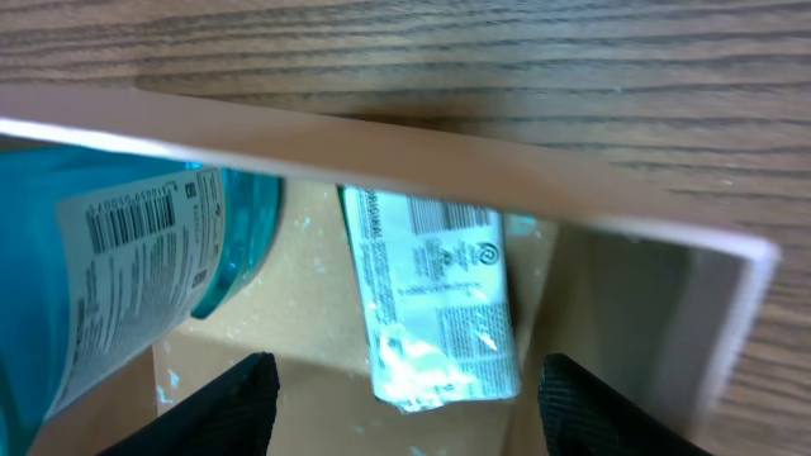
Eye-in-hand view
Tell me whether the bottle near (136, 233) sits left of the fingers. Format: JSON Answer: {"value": true}
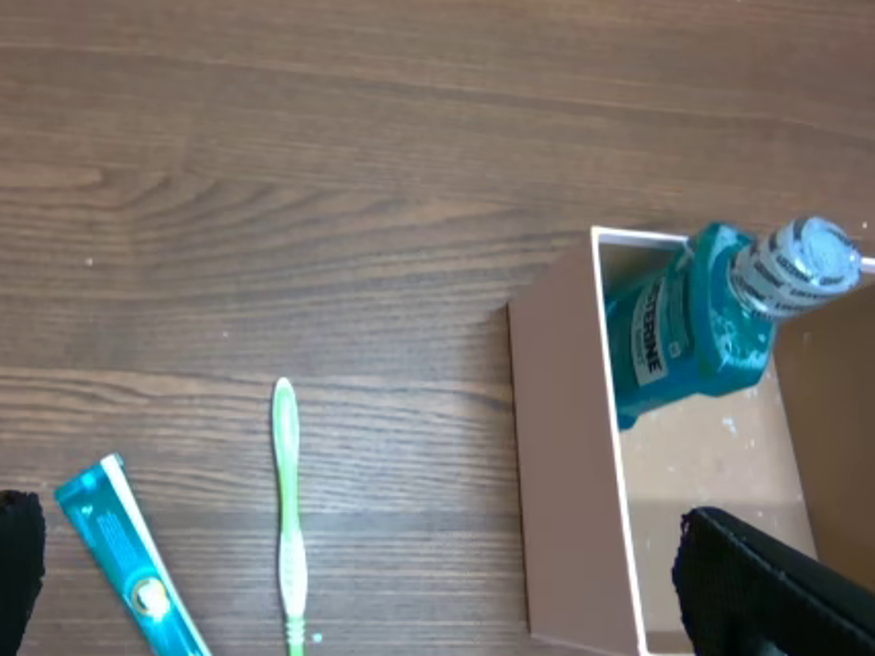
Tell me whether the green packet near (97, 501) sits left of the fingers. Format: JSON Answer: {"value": true}
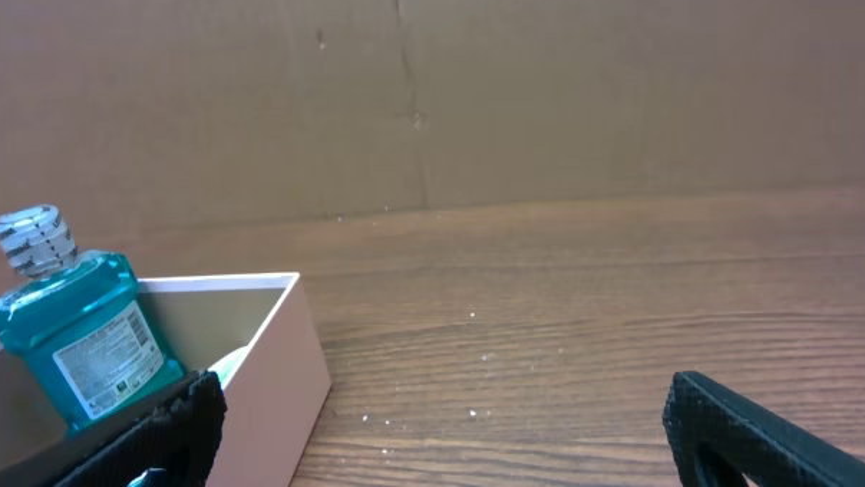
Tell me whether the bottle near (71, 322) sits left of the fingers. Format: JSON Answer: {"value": true}
